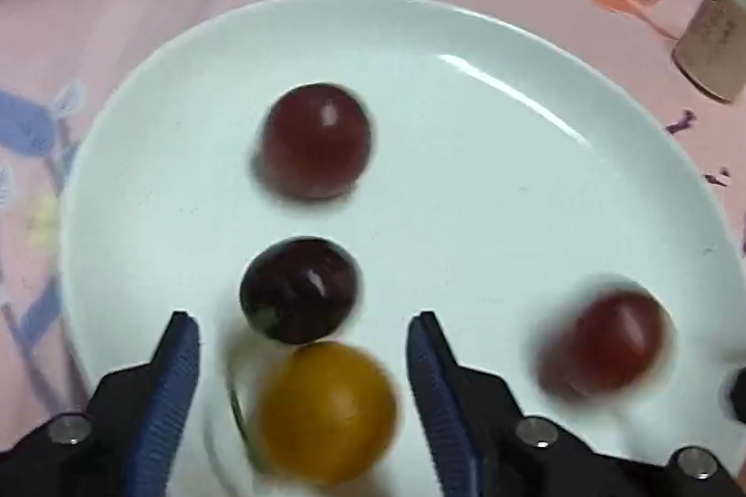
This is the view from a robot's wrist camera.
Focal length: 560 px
Is the red grape located at <317, 141> wider than 0.73 inches across? Write 1 for yes and 0 for no. Answer: 1
To end up at the red grape located at <317, 141>, does the pale drink can located at <728, 32> have to move farther from the camera or closer to it? Answer: closer
State whether the pale drink can located at <728, 32> lies to the right or left of the white plate located at <529, 114> as seen in the image. Answer: right
Which is it in the photo: is the dark cherry located at <299, 289> to the left or to the right of the pale drink can located at <728, 32>? Answer: left
Vertically in the image, from the red grape located at <317, 141> to the yellow-orange fruit located at <326, 412>: up or down? Answer: down
With respect to the image's vertical axis, is the white plate located at <529, 114> displaced down or up from the pale drink can located at <728, 32>? Answer: down
